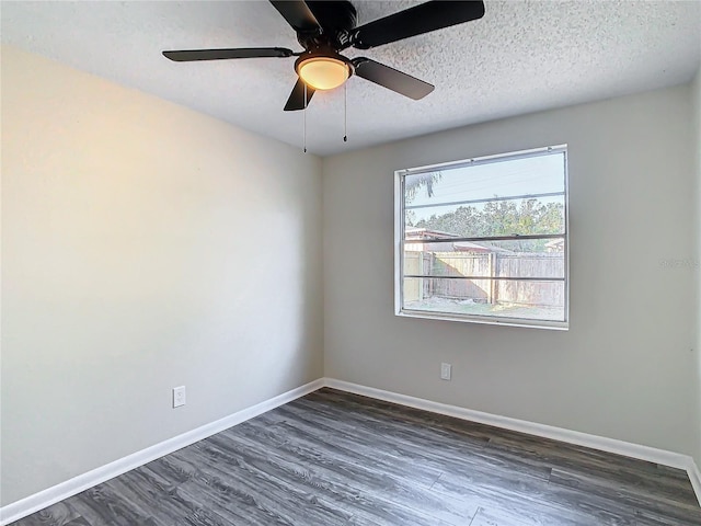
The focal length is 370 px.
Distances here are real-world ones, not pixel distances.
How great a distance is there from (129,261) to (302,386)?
1.98 metres

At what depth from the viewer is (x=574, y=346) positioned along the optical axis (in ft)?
8.54

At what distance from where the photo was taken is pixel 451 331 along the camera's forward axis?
10.2ft

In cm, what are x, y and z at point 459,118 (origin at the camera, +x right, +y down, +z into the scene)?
(83, -110, 285)

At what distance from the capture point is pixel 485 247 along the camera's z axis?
301 cm

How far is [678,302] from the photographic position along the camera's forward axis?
228cm

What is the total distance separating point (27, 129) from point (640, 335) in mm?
3721

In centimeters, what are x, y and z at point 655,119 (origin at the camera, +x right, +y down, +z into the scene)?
(191, -90, 235)

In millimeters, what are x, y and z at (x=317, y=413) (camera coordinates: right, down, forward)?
(-281, 1267, 3148)

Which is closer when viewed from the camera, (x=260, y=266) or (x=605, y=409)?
(x=605, y=409)

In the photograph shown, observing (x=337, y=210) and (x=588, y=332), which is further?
(x=337, y=210)

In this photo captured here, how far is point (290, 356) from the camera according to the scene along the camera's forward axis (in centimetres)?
350

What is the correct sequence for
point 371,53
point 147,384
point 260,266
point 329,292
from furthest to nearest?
point 329,292
point 260,266
point 147,384
point 371,53

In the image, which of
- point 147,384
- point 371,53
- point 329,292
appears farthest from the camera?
point 329,292

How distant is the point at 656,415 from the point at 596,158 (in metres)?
1.70

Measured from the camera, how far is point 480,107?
2.65m

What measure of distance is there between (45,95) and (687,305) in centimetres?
383

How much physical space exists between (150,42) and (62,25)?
0.36 meters

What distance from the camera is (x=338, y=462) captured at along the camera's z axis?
2387 millimetres

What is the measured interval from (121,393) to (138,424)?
0.25 meters

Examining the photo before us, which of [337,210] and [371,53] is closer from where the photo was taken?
[371,53]

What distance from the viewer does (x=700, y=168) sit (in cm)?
209

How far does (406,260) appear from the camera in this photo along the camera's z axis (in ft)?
11.3
